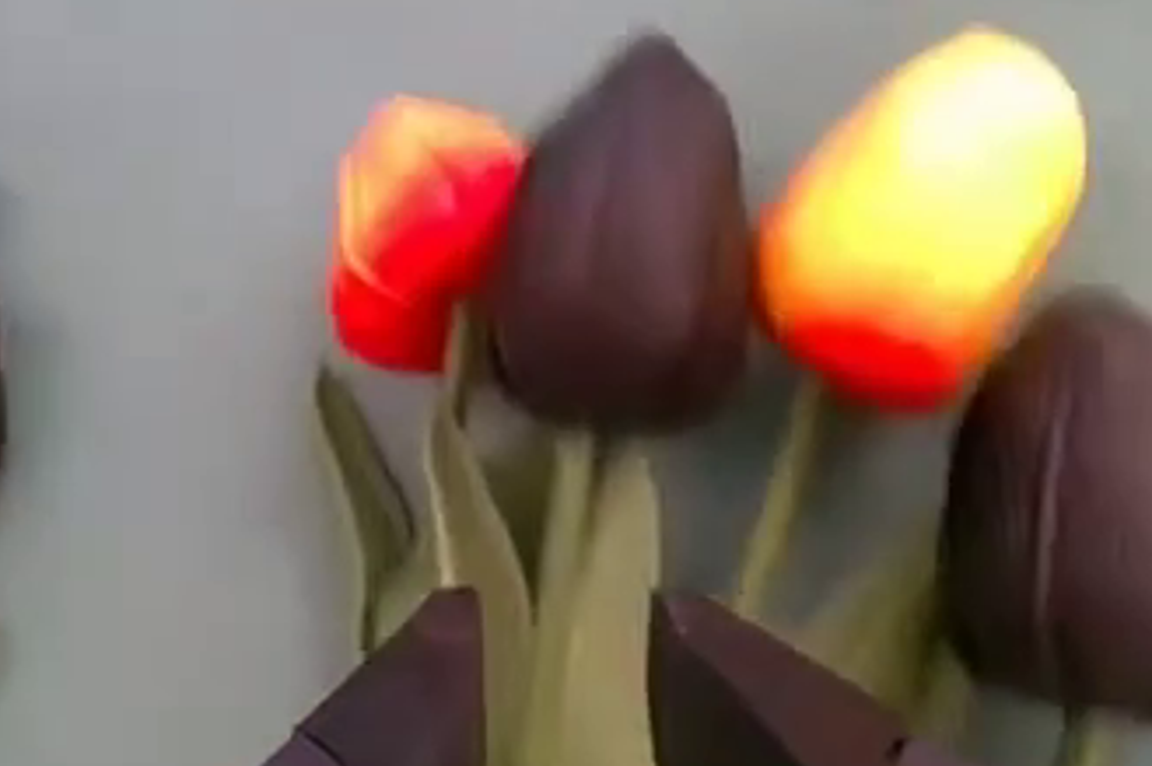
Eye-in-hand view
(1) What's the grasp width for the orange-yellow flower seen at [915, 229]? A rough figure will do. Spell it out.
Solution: Twenty-nine millimetres
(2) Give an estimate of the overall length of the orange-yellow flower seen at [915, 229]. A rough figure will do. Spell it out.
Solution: Forty-five millimetres
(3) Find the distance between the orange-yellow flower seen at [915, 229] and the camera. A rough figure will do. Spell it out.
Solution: One hundred twenty-nine millimetres
